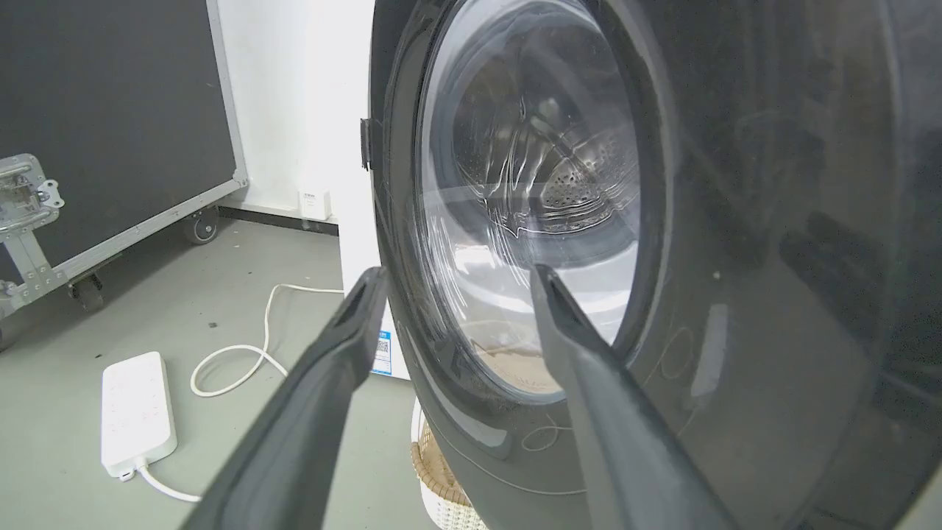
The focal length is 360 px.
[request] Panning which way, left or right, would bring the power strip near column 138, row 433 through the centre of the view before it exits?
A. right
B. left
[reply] B
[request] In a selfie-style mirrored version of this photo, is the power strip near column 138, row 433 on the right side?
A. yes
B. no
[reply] A
